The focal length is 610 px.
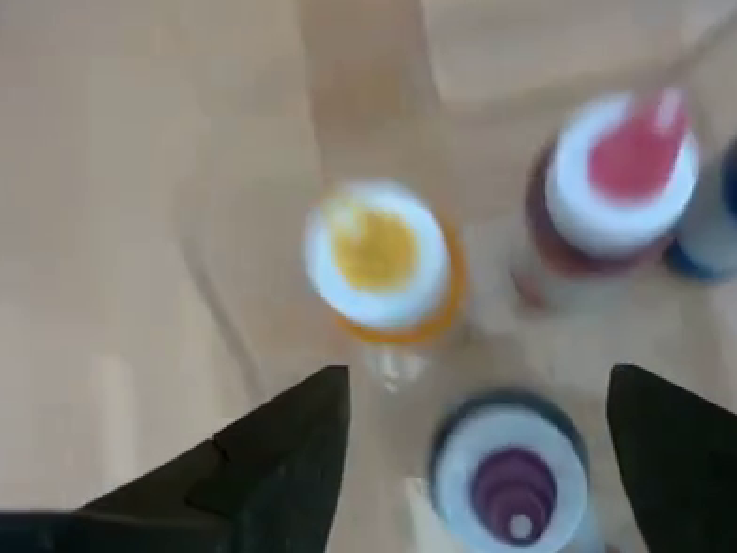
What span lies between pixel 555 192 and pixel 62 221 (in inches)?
7.69

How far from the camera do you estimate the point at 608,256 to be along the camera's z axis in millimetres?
122

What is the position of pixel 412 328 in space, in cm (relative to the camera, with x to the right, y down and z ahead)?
(0.9, 1.1, 12.5)

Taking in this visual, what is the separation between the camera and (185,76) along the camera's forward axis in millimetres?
243

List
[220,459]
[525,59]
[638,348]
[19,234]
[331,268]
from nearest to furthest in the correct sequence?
[220,459] → [331,268] → [638,348] → [525,59] → [19,234]

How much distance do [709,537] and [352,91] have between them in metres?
0.196

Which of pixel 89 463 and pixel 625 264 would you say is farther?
pixel 89 463

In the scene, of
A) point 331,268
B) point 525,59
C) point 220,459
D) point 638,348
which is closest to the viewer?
point 220,459

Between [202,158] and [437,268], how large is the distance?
0.150 meters

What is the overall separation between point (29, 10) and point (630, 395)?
0.900 feet

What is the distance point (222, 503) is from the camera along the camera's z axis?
0.195 ft

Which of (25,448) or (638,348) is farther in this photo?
(25,448)

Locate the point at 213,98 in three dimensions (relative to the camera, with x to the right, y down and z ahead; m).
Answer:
(-0.059, -0.068, 0.240)

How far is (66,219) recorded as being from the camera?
0.242m

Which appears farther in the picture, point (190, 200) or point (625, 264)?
point (190, 200)

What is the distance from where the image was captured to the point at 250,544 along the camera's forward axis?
6.2cm

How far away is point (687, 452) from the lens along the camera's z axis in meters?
0.075

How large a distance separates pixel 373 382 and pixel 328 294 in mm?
100

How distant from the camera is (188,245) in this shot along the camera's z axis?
0.761 ft

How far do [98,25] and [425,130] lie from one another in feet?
0.456

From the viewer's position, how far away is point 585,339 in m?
0.202

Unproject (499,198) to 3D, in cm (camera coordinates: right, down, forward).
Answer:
(4.7, -2.8, 21.5)

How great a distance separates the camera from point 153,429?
223 mm
